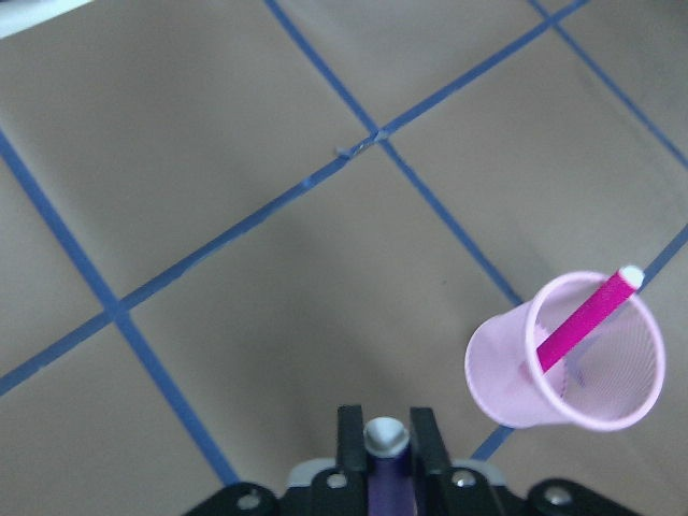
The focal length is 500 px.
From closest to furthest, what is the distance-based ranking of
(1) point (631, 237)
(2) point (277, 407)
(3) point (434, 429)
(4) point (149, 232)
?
1. (3) point (434, 429)
2. (2) point (277, 407)
3. (4) point (149, 232)
4. (1) point (631, 237)

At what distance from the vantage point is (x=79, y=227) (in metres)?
0.378

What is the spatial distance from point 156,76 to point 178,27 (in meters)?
0.060

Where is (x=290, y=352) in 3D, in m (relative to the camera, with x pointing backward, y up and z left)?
(-0.374, -0.069, 0.042)

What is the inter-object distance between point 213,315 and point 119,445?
0.105 meters

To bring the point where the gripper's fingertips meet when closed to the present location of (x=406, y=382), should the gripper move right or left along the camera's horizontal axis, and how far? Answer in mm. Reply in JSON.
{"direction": "right", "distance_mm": 34}

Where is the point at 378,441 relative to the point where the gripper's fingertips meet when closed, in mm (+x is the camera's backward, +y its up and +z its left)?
(25, 8, 4)

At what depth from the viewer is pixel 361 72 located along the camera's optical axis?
1.634 ft

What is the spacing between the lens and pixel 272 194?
424 millimetres

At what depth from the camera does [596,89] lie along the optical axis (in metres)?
0.571

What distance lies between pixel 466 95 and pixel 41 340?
0.440m

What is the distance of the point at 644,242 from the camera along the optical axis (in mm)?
493

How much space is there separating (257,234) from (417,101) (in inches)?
8.61

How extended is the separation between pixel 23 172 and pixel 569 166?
0.494 metres

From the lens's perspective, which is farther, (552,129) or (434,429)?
(552,129)

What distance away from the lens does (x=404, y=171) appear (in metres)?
0.463

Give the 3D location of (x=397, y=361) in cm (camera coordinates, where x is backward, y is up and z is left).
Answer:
(-38.9, -7.9, -3.9)

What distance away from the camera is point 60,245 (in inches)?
14.47

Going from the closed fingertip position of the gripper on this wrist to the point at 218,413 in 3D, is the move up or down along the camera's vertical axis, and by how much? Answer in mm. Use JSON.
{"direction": "down", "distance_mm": 49}

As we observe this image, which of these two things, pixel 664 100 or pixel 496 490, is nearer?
pixel 496 490

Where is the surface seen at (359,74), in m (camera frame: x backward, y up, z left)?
(-0.497, 0.185, -0.013)

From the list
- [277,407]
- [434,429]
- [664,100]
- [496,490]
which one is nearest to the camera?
[496,490]

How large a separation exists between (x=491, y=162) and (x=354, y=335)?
0.755 feet

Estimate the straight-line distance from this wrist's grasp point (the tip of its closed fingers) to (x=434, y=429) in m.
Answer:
0.028

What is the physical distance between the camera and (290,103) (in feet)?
1.527

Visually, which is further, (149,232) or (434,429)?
(149,232)

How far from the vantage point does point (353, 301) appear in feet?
1.314
